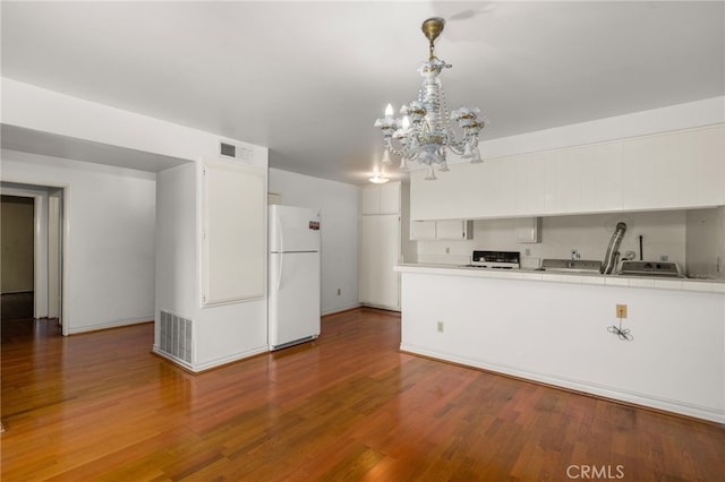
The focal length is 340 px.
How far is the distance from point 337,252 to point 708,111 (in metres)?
5.10

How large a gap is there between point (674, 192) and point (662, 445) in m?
1.95

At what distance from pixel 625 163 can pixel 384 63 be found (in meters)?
2.42

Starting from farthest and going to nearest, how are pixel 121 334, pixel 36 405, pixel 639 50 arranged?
pixel 121 334, pixel 36 405, pixel 639 50

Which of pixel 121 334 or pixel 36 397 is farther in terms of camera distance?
pixel 121 334

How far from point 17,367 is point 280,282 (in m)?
2.77

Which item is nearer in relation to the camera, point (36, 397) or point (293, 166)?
point (36, 397)

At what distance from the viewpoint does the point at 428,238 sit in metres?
5.35

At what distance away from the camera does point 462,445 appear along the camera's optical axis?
7.44 feet

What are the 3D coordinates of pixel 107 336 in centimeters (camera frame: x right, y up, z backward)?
(-357, -134, -481)

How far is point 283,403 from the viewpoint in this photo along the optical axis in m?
2.84

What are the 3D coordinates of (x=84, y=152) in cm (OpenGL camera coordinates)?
(-257, 82, -318)

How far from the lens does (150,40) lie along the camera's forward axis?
1.96 m

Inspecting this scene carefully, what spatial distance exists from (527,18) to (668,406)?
309 centimetres

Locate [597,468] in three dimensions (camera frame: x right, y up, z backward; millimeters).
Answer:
(1391, -1351, -2037)

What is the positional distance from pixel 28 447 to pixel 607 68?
4521 millimetres

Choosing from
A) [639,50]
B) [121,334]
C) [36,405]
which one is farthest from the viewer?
[121,334]

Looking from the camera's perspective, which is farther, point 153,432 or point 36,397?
point 36,397

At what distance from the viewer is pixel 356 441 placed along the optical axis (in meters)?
2.30

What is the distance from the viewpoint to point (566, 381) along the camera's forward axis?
316 centimetres

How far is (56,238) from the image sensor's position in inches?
217

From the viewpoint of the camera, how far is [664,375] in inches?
109

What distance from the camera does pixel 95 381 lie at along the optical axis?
3.26 meters
